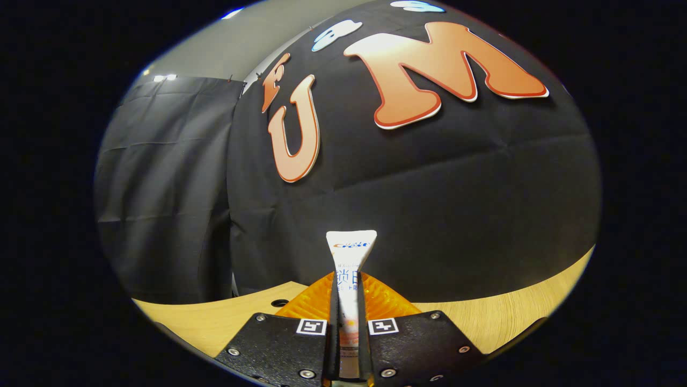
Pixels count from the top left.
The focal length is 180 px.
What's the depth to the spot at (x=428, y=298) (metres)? 0.237
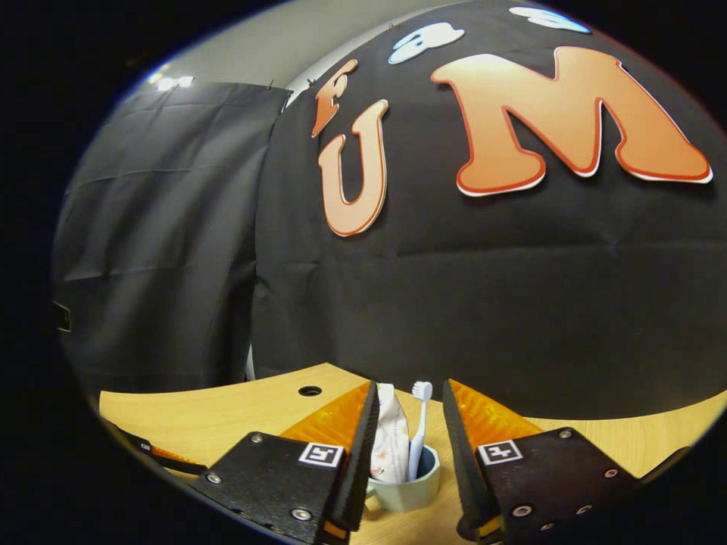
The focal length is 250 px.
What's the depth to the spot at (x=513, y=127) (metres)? 0.205
